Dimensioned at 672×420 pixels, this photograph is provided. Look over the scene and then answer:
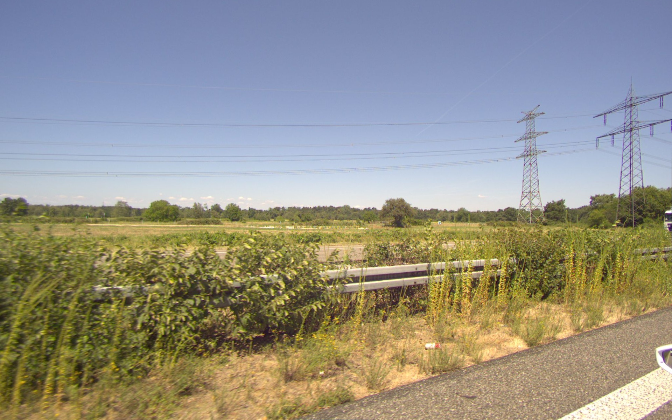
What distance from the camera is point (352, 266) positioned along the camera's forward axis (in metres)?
4.52

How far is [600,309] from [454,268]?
8.26 feet

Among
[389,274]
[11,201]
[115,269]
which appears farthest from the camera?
[389,274]

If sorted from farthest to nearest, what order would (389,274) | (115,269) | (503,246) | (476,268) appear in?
(503,246), (476,268), (389,274), (115,269)

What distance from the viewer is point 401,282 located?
4.93 meters

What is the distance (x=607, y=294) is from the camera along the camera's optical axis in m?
6.59

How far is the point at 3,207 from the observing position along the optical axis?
8.94 feet

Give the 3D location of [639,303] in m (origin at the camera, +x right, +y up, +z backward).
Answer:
(5.10, -1.48, -5.84)

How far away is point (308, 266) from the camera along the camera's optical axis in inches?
158

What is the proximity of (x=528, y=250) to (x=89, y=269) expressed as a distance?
20.8 ft

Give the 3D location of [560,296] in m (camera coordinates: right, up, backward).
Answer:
(4.08, -1.49, -6.34)

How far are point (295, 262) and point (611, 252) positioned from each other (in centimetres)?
673

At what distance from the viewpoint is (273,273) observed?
3880 millimetres

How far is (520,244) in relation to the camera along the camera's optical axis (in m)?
6.51

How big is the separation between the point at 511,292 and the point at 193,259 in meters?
5.09

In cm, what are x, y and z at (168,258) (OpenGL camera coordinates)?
(-175, -46, -356)

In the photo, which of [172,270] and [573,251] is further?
[573,251]

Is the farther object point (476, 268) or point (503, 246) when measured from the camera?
point (503, 246)

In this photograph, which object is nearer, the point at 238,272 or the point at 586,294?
the point at 238,272

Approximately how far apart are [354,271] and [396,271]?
829 millimetres

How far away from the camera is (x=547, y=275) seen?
6.53 meters

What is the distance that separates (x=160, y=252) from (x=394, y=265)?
2.93 meters

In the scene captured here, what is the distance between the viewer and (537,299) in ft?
19.8
